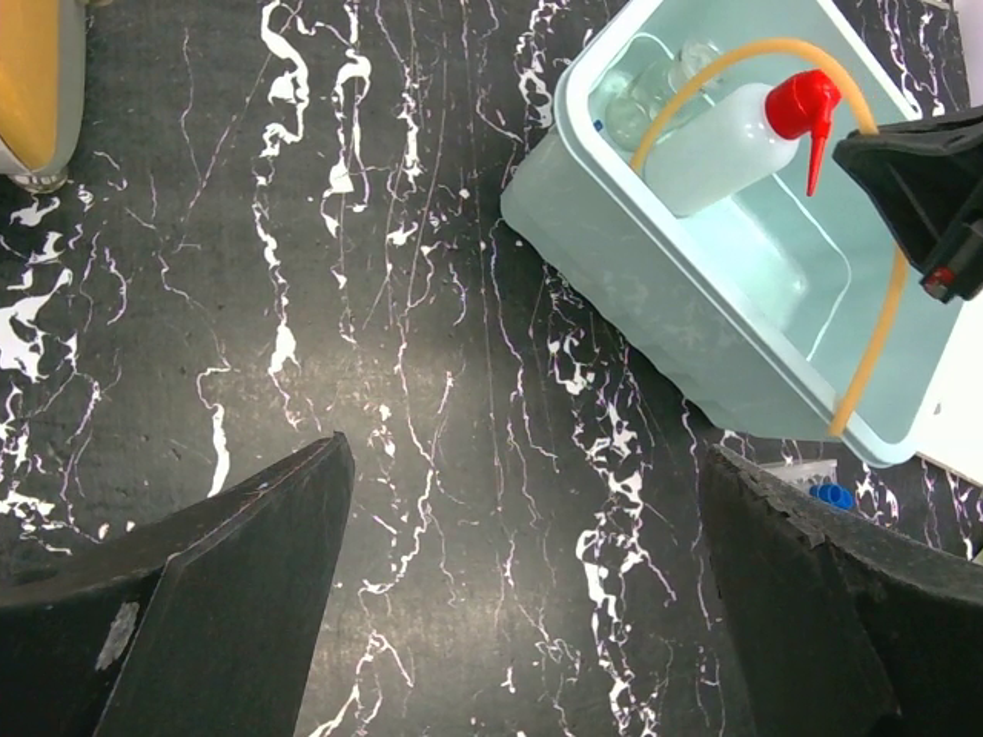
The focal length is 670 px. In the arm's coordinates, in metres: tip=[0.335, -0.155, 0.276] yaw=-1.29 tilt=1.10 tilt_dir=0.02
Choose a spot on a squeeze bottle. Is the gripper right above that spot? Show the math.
Squeeze bottle: at (739, 142)
Spot straight below the gripper: (321, 469)
Offset right in the image ≈ 0.229 m
Offset up in the image ≈ 0.208 m
Image right, in the arm's axes = (cos(yaw), sin(yaw)) = (cos(-1.29), sin(-1.29)) = (0.277, -0.961)
Image up, in the arm's axes = (-sin(yaw), cos(yaw)) = (0.961, 0.277)
Move = offset right · image right + offset up · image up = 0.229 · (0.277, -0.961) + 0.208 · (0.961, 0.277) = (0.263, -0.162) m
Goal = tip + move = (0.335, -0.155) + (0.263, -0.162) = (0.598, -0.317) m
Distance to move = √(0.263² + (-0.162)²) = 0.309 m
Lined up (within 0.02 m)? 0.309 ≥ 0.02, so no
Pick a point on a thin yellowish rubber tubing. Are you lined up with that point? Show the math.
Thin yellowish rubber tubing: at (793, 46)
Spot straight below the gripper: (321, 469)
Offset right in the image ≈ 0.219 m
Offset up in the image ≈ 0.237 m
Image right, in the arm's axes = (cos(yaw), sin(yaw)) = (cos(-1.29), sin(-1.29)) = (0.277, -0.961)
Image up, in the arm's axes = (-sin(yaw), cos(yaw)) = (0.961, 0.277)
Move = offset right · image right + offset up · image up = 0.219 · (0.277, -0.961) + 0.237 · (0.961, 0.277) = (0.288, -0.145) m
Goal = tip + move = (0.335, -0.155) + (0.288, -0.145) = (0.623, -0.300) m
Distance to move = √(0.288² + (-0.145)²) = 0.322 m
Lined up (within 0.02 m)? 0.322 ≥ 0.02, so no
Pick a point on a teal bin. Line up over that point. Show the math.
Teal bin: at (744, 315)
Spot straight below the gripper: (321, 469)
Offset right in the image ≈ 0.181 m
Offset up in the image ≈ 0.078 m
Image right, in the arm's axes = (cos(yaw), sin(yaw)) = (cos(-1.29), sin(-1.29)) = (0.277, -0.961)
Image up, in the arm's axes = (-sin(yaw), cos(yaw)) = (0.961, 0.277)
Move = offset right · image right + offset up · image up = 0.181 · (0.277, -0.961) + 0.078 · (0.961, 0.277) = (0.125, -0.152) m
Goal = tip + move = (0.335, -0.155) + (0.125, -0.152) = (0.460, -0.307) m
Distance to move = √(0.125² + (-0.152)²) = 0.197 m
Already lined up (within 0.02 m)? 0.197 ≥ 0.02, so no
